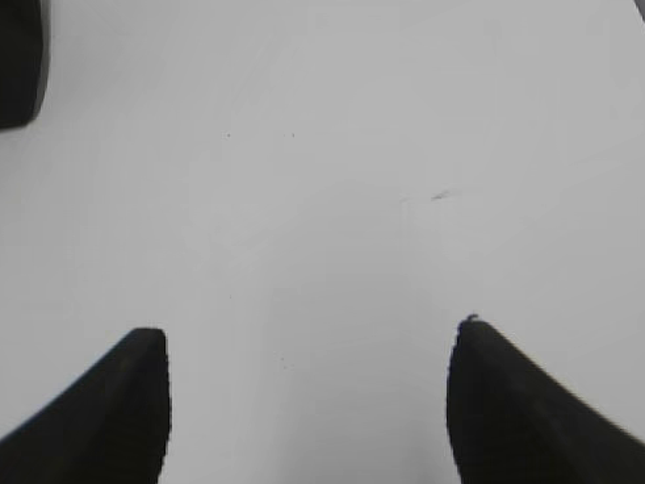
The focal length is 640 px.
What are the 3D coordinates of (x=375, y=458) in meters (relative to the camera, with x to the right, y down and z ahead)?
(0.026, 0.106, 0.318)

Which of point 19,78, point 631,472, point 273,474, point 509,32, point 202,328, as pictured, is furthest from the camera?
point 509,32

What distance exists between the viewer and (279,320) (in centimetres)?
35.7

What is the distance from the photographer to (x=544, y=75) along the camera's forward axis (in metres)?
0.46

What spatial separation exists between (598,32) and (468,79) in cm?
11.0

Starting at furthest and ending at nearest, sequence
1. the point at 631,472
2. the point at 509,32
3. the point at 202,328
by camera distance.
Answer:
the point at 509,32, the point at 202,328, the point at 631,472

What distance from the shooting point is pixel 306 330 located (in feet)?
1.16

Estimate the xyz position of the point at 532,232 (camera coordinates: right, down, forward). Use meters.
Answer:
(0.126, -0.006, 0.387)

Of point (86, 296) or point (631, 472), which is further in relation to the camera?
point (86, 296)

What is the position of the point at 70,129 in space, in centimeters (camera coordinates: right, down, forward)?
(-16.9, -7.5, 43.3)

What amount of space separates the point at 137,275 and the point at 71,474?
0.31 metres

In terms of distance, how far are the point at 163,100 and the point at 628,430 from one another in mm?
347

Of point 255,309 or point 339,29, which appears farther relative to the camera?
point 339,29

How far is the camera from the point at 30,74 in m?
0.43

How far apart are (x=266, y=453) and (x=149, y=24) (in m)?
0.33

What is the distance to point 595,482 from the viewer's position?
0.07m

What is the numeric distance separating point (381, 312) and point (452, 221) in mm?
76

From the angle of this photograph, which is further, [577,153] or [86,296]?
[577,153]

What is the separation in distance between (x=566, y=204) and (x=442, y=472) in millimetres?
183

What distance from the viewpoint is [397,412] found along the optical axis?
33.0cm

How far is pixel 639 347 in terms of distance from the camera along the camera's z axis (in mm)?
348

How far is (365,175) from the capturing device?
16.17 inches

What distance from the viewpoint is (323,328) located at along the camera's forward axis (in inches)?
13.97
